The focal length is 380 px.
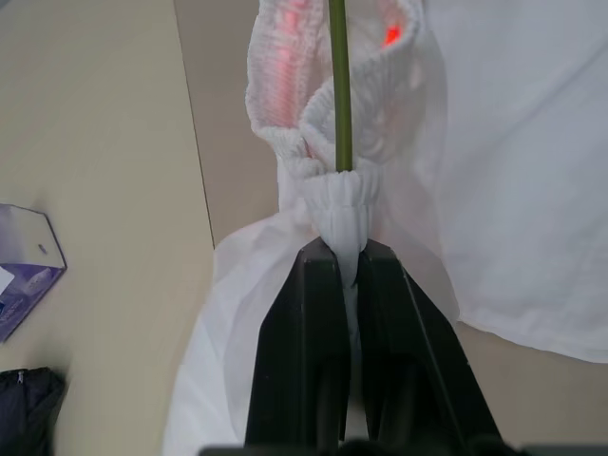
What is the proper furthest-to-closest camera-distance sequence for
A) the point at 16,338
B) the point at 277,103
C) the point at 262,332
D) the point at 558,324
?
1. the point at 16,338
2. the point at 558,324
3. the point at 277,103
4. the point at 262,332

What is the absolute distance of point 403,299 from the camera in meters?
0.067

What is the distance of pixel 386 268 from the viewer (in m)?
0.071

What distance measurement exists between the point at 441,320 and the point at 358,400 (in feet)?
0.073

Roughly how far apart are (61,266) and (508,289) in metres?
0.413

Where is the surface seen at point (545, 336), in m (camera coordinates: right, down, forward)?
(0.118, 0.054, 0.183)

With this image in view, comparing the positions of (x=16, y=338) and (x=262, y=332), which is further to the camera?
(x=16, y=338)

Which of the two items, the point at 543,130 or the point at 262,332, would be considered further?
the point at 543,130

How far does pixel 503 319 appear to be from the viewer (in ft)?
0.633

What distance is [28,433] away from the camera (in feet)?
1.033

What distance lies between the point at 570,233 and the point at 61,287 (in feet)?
1.454

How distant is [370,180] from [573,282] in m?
0.165

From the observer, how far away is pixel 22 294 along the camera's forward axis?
1.260ft

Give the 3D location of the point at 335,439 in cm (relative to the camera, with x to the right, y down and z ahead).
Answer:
(0.5, 3.5, 6.2)

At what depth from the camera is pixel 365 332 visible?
7.1 centimetres

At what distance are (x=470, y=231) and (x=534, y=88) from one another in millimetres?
93

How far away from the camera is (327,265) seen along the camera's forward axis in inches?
2.83

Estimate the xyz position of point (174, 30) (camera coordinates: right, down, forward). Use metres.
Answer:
(-0.144, -0.218, 0.411)

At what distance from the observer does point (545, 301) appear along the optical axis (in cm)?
18.7

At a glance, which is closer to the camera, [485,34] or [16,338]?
[485,34]

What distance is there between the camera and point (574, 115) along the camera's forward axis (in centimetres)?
20.5

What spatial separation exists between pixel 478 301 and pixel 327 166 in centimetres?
15.2

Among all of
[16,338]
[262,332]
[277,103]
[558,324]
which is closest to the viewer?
[262,332]
